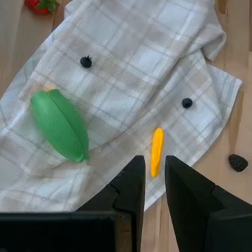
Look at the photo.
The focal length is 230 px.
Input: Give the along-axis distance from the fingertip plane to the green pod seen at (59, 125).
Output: Around 5.2 inches to go.
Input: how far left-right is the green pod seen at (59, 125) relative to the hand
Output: Just about 3.7 inches to the left.
